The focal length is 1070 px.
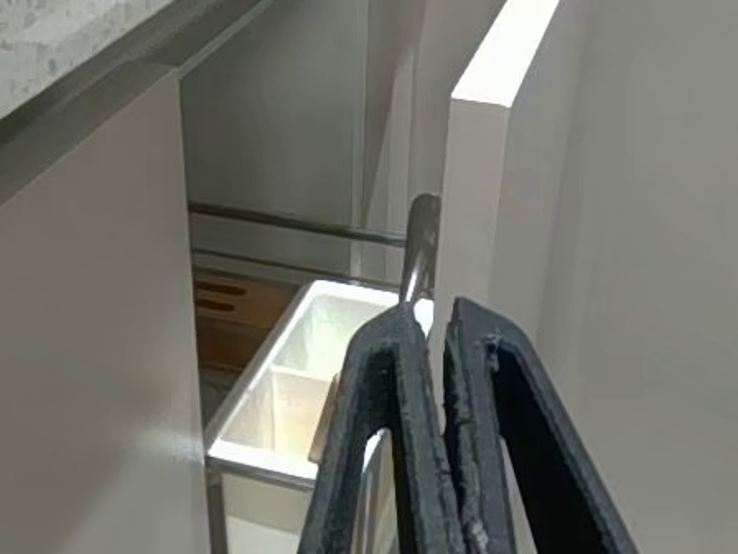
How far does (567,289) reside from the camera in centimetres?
81.5

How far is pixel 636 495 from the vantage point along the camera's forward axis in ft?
2.95

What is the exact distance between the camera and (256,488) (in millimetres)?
524

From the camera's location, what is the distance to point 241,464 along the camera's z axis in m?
0.52

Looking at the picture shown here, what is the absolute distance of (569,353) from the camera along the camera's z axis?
33.13 inches
